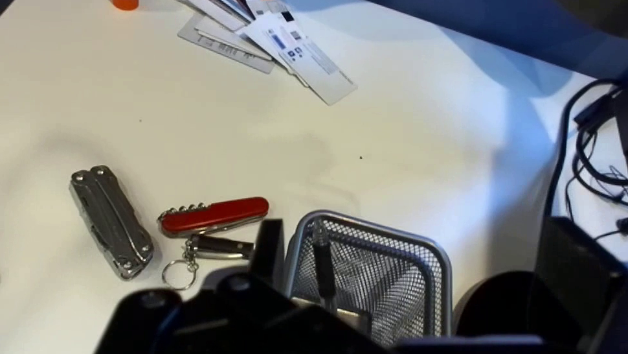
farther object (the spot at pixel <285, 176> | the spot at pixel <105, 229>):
spot at pixel <285, 176>
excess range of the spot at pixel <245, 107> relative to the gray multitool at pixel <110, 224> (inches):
4.4
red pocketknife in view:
yes
